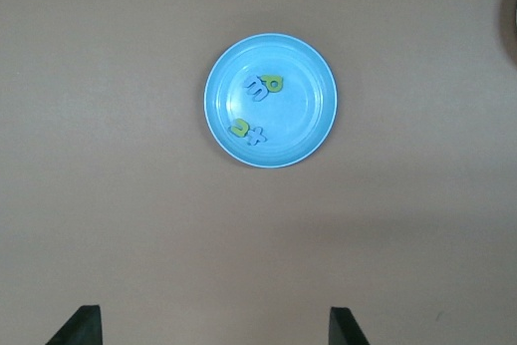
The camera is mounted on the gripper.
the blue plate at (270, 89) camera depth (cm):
59.3
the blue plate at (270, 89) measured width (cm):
19.8
